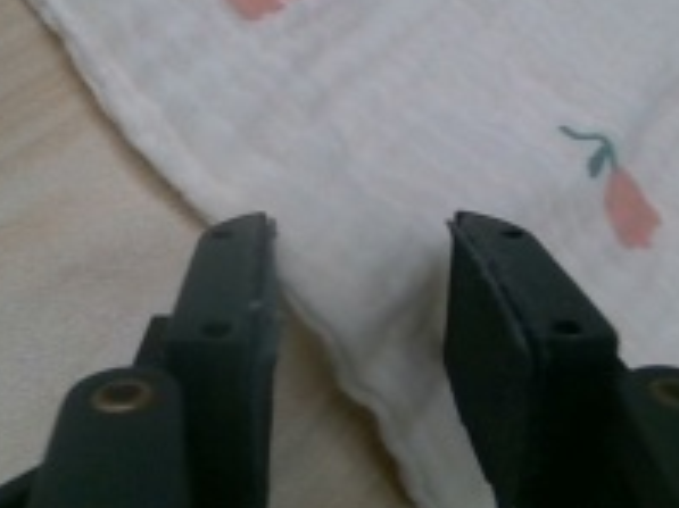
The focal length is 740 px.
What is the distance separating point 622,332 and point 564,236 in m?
0.023

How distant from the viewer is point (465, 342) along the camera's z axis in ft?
0.298

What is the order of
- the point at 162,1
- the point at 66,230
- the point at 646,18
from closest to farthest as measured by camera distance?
the point at 66,230, the point at 162,1, the point at 646,18

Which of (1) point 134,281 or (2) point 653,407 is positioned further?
(1) point 134,281

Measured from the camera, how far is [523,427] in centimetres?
7.4

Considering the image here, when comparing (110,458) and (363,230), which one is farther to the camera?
(363,230)

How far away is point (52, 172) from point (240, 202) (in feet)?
0.098

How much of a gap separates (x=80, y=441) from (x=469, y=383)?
0.153 ft

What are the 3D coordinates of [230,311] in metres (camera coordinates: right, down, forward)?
(-0.011, 0.006, 0.076)

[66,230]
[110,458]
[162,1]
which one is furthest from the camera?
[162,1]

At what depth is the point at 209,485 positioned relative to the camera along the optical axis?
0.074 m

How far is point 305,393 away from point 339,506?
0.055ft

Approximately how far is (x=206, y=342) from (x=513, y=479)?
0.033 meters

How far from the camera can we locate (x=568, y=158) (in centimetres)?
14.7

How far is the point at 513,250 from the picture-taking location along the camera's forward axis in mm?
90

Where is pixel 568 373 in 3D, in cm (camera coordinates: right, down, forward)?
(2.2, 1.1, 7.2)

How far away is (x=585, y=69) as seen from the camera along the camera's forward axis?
0.517ft

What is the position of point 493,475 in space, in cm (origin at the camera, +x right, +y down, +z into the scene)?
(1.6, 2.4, 8.1)

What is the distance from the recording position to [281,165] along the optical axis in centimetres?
12.5

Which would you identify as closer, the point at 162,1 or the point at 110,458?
the point at 110,458

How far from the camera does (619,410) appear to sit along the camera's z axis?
0.228ft

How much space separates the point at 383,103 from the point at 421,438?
6.5 cm

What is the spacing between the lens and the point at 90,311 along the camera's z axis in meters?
0.106
